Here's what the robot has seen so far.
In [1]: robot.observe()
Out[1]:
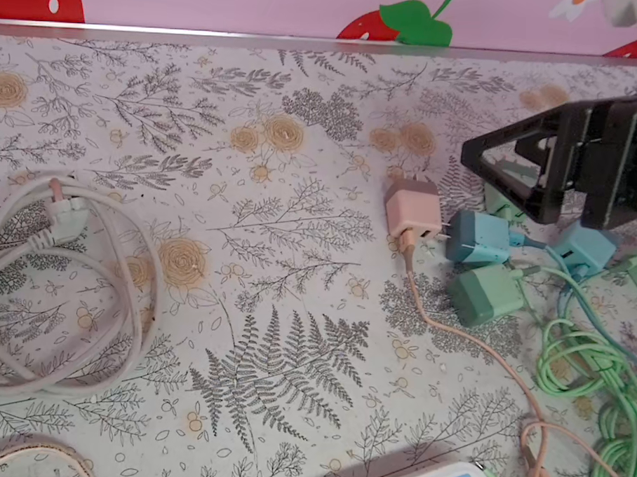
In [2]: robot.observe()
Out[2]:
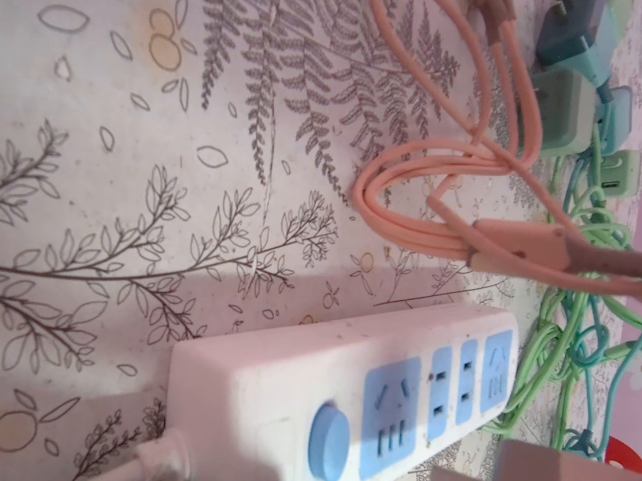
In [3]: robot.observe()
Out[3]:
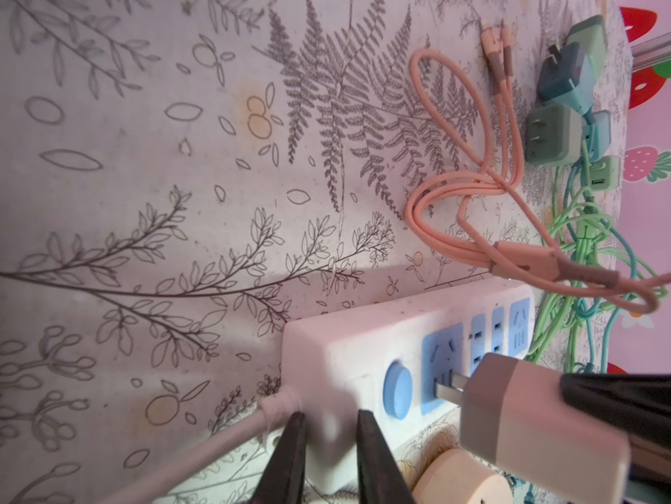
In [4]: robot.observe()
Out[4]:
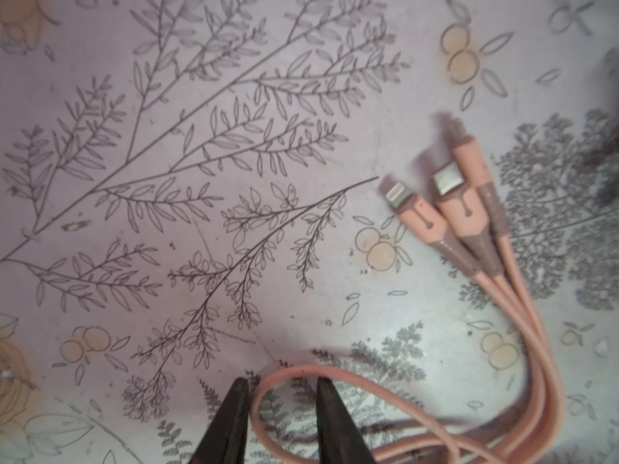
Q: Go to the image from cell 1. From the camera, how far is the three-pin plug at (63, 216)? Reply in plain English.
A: The estimated depth of the three-pin plug at (63, 216) from the camera is 32.8 centimetres.
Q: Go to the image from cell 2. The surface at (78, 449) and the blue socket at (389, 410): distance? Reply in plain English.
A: The blue socket at (389, 410) lies at a distance from the surface at (78, 449) of about 9.4 centimetres.
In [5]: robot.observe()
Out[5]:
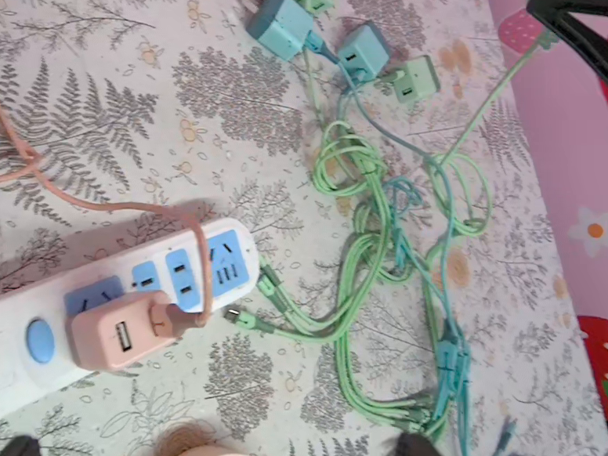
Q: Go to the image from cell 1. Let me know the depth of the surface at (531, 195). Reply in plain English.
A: The distance from the camera to the surface at (531, 195) is 34.1 centimetres.
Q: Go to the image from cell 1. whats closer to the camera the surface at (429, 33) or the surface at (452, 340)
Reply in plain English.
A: Of the surface at (429, 33) and the surface at (452, 340), the lower depth value goes to the surface at (452, 340).
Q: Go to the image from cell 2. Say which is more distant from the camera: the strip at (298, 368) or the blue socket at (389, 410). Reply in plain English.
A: Between the strip at (298, 368) and the blue socket at (389, 410), the one lying at greater depth is the blue socket.
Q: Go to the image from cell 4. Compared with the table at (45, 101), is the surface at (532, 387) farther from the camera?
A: yes
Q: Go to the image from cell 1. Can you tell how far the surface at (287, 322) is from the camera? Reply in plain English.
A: Seen from the camera, the surface at (287, 322) lies at a depth of 38.3 centimetres.
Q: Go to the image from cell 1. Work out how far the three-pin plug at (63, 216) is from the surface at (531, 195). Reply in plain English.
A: The direct distance between the three-pin plug at (63, 216) and the surface at (531, 195) works out to 32.2 centimetres.
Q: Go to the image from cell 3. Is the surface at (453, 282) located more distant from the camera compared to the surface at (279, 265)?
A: yes
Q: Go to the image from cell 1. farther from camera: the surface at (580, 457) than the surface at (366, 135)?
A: no
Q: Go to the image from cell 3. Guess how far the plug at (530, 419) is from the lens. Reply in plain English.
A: The plug at (530, 419) sits 9.2 centimetres from the camera.
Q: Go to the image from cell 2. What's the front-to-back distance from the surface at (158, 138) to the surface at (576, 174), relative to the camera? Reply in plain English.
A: Relative to the camera, the surface at (576, 174) is deeper than the surface at (158, 138) by 27.3 centimetres.
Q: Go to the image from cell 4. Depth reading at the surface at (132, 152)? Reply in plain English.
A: The distance between the lens and the surface at (132, 152) is 7.9 centimetres.
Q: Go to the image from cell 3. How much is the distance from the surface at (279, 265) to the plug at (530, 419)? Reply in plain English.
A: The surface at (279, 265) and the plug at (530, 419) sit about 10.0 centimetres from each other.
